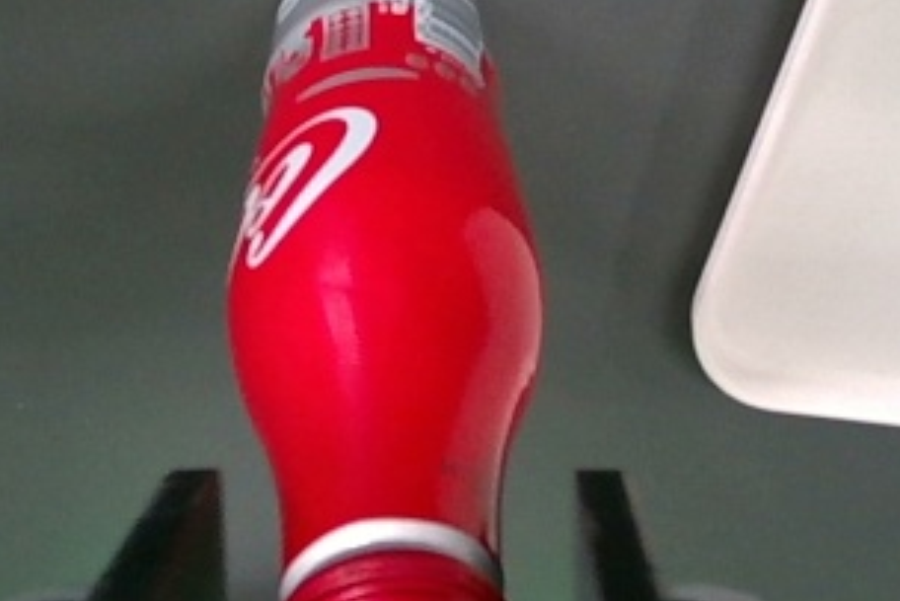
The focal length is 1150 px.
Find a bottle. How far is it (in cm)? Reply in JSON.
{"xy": [386, 267], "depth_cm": 16.1}
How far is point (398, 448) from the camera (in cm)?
14.5
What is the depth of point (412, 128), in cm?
18.6
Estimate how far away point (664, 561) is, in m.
0.376
